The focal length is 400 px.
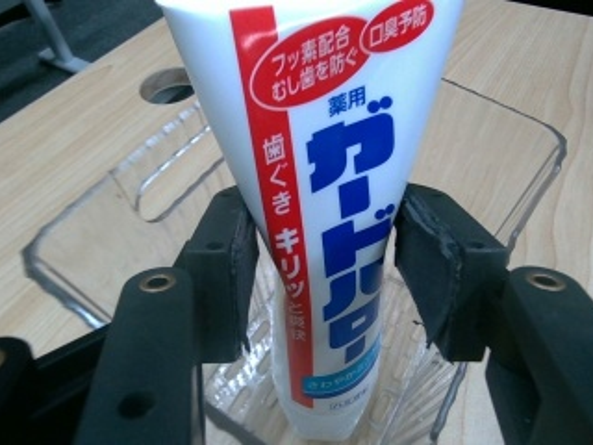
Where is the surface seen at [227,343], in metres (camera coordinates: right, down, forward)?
(-0.014, 0.024, 0.079)

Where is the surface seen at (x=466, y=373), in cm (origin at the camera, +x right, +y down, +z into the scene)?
(7.4, 6.6, 17.3)

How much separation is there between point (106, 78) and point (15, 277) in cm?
18.2

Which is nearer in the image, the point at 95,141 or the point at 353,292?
the point at 353,292

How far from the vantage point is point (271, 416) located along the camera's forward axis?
0.166 m

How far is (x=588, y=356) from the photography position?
2.16 inches

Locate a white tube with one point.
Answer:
[328,186]

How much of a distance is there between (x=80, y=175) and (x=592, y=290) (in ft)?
0.982

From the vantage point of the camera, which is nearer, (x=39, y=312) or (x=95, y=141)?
(x=39, y=312)

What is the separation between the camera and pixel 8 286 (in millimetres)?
212

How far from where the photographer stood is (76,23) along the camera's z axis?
1.620 m

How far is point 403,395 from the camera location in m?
0.169

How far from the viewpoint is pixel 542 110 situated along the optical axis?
274 mm

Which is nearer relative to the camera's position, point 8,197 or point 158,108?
point 8,197

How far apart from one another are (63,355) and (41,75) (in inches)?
66.85

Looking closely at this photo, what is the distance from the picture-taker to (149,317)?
0.064 m

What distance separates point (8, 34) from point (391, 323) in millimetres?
2013

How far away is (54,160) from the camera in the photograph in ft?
0.887
